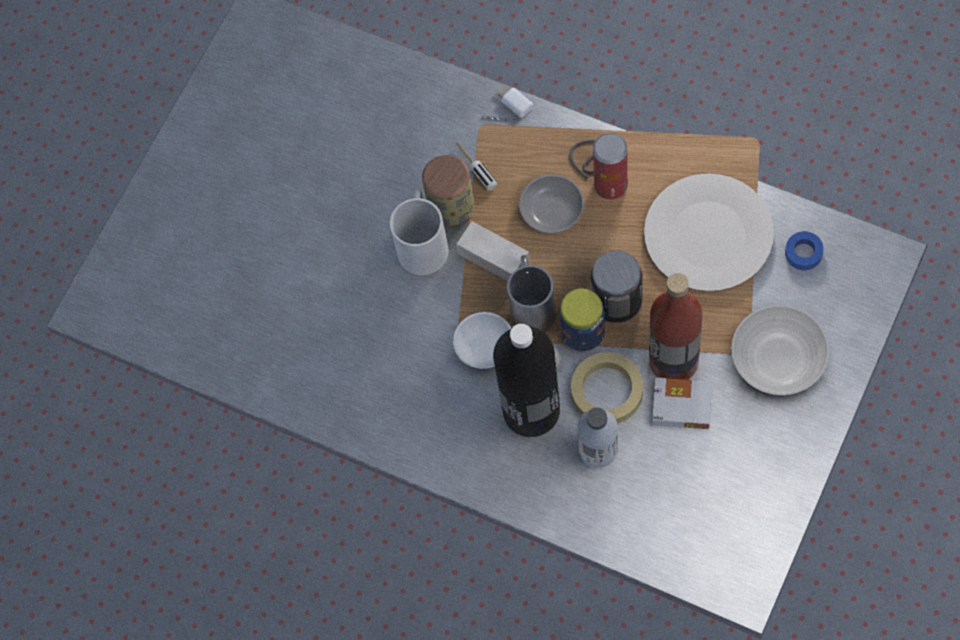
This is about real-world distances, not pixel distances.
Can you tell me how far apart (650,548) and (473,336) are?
432 millimetres

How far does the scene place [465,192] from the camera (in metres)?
3.188

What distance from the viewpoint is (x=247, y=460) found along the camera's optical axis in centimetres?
406.0

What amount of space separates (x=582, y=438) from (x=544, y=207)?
17.16 inches

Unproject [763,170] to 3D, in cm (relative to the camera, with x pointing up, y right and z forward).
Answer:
(30.6, 58.0, 422.2)

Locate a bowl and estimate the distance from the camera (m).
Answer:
(780, 349), 3.149 m

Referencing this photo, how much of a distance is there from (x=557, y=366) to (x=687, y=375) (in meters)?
0.198

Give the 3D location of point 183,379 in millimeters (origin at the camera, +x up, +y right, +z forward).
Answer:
(-92, -460, 3203)

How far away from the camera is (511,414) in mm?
3059

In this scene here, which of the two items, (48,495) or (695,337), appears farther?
(48,495)

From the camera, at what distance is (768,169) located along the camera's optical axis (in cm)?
422.2

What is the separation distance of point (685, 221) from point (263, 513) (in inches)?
47.20

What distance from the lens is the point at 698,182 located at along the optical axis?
10.679 feet

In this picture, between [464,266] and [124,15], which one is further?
[124,15]

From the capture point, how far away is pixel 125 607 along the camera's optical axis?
3.964 meters

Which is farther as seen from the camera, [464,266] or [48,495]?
[48,495]

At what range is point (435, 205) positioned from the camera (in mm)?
3163

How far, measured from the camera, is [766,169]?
422.2 centimetres
